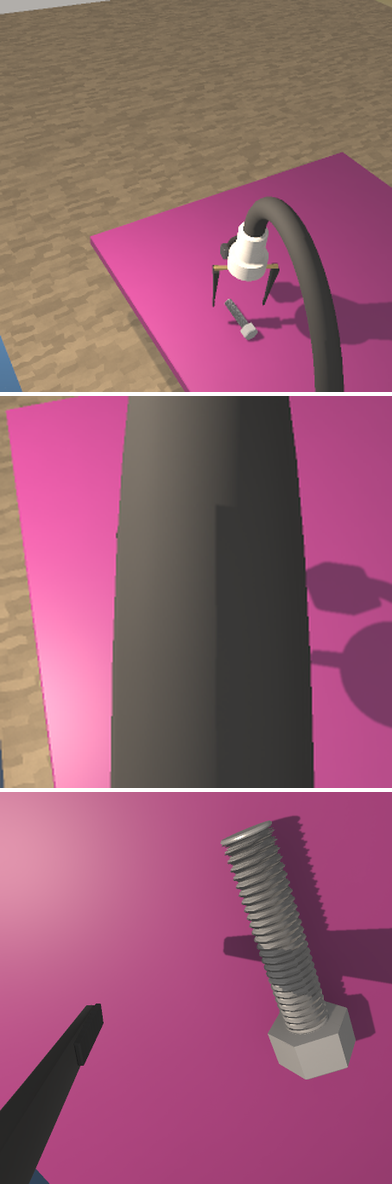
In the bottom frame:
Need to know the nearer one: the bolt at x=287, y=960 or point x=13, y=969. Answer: The bolt at x=287, y=960 is closer to the camera.
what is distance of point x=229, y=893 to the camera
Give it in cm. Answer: Estimated at 15.6cm.
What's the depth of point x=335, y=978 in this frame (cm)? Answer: Point x=335, y=978 sits about 17.0cm away.
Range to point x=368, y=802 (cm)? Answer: It's about 14.0cm away.
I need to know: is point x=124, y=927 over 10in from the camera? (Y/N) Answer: N
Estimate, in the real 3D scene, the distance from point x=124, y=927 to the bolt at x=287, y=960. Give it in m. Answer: That's roughly 0.072m.
